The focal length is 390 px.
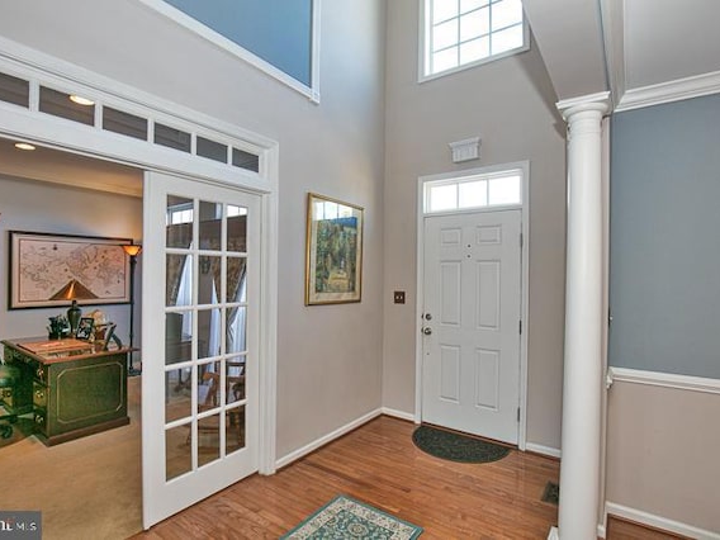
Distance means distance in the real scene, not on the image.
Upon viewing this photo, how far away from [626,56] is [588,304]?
4.20ft

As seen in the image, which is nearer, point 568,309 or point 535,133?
point 568,309

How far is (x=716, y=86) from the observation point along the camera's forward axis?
86.9 inches

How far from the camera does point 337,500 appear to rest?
2.58 m

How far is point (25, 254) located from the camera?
4551mm

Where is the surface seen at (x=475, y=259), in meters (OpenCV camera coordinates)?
(1.08, -0.10, 3.65)

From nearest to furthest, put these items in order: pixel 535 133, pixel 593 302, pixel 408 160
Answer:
pixel 593 302 → pixel 535 133 → pixel 408 160

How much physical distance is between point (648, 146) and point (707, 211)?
50cm

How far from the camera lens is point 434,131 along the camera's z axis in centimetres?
392

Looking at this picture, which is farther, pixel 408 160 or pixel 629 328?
pixel 408 160

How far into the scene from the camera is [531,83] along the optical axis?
339cm

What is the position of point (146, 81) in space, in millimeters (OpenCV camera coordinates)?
(-1165, -1027, 2141)

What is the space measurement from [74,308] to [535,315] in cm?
450

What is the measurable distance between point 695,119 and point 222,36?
2.92 metres

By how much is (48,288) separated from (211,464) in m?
3.68

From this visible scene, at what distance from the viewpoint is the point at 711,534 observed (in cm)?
220

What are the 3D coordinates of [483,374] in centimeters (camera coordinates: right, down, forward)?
(114, 96, 360)

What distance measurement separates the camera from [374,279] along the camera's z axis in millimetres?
4090

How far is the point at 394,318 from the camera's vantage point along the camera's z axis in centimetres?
415

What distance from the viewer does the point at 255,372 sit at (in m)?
2.86

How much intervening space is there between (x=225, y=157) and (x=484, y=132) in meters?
2.34

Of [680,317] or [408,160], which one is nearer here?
[680,317]

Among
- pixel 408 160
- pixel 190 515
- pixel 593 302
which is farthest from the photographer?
pixel 408 160
